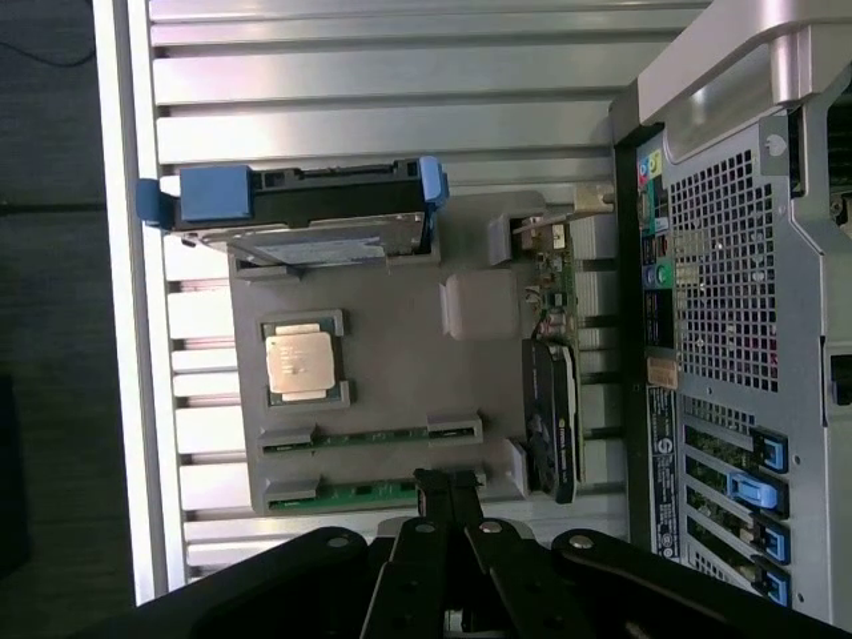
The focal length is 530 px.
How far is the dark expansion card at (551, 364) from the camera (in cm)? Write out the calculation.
Real size ≈ 15.5 cm
Endpoints: (546, 223), (556, 500)
Apparent size = √((556 − 546)² + (500 − 223)²) = 277 px
Depth = focal length × real size ÷ apparent size = 530 × 15.5 ÷ 277 = 29.7 cm
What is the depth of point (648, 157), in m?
0.331
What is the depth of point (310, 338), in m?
0.341
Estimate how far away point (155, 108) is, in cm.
35.7
